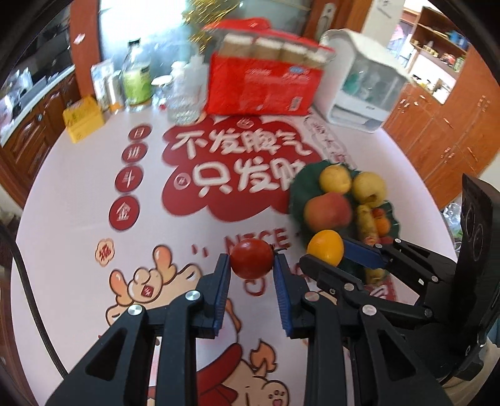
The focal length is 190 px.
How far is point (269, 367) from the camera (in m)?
0.175
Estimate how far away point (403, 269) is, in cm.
11.3
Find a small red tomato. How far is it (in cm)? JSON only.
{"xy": [252, 257], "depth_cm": 11.4}
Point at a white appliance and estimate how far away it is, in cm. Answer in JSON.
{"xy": [358, 92], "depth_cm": 38.9}
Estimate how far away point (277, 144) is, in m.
0.383
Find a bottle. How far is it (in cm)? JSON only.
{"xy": [136, 75], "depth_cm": 30.3}
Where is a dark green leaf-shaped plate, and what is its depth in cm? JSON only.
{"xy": [304, 188], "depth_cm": 30.2}
